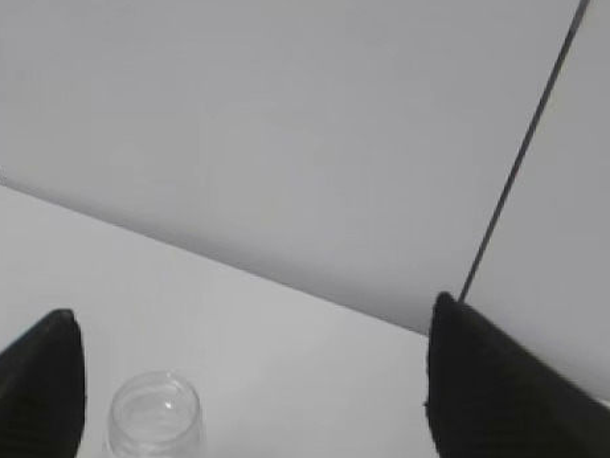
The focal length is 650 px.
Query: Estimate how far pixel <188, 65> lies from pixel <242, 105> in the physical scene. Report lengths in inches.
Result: 1.8
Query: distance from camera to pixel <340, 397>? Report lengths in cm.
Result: 43.3
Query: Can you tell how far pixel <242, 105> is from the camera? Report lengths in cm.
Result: 44.7
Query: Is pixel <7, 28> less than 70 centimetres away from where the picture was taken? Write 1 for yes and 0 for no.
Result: 1
